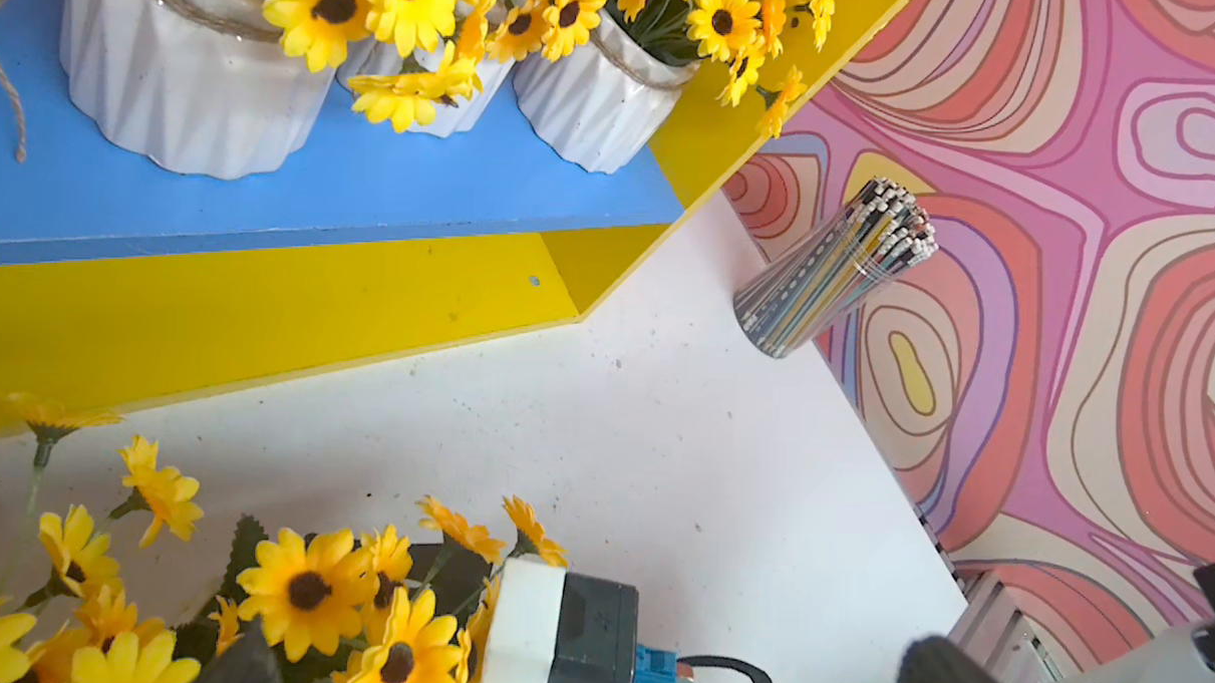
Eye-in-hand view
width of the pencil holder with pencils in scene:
77 millimetres
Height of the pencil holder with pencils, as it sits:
180 millimetres
